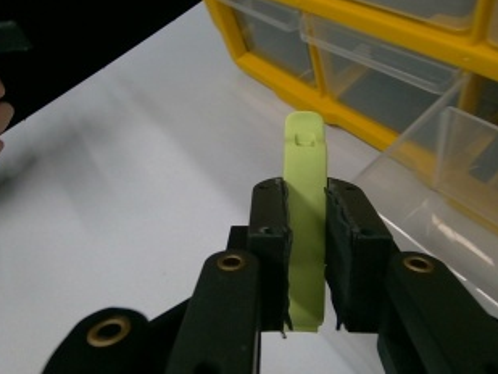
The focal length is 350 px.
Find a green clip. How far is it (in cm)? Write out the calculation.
Location: (305, 142)
Edges: (305, 112), (305, 331)
Apparent size = 331 - 112 = 219 px
True size: about 5.7 cm
Depth = focal length * true size / apparent size = 350 * 5.7 / 219 = 9.1 cm
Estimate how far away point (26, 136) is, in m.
0.458
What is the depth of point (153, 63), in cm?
46.9
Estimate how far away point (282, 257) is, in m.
0.069
